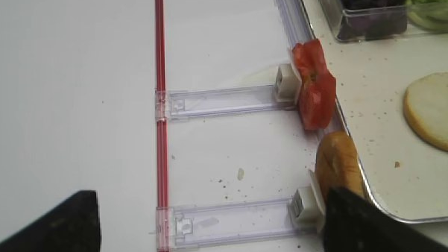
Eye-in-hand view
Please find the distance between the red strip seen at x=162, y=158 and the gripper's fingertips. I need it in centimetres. 25.5 centimetres
